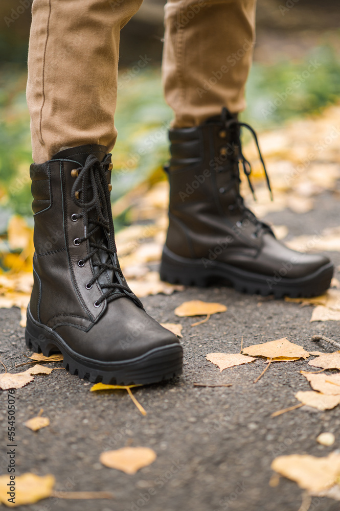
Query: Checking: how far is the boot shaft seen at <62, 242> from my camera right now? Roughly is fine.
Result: approximately 86 centimeters
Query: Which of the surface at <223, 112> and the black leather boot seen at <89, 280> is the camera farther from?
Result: the surface at <223, 112>
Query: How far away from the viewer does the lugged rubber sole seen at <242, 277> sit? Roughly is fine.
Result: approximately 110 centimeters
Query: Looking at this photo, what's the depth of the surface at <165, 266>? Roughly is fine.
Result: approximately 116 centimeters
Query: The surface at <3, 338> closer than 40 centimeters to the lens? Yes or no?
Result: no
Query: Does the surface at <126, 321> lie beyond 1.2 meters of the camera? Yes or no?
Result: no
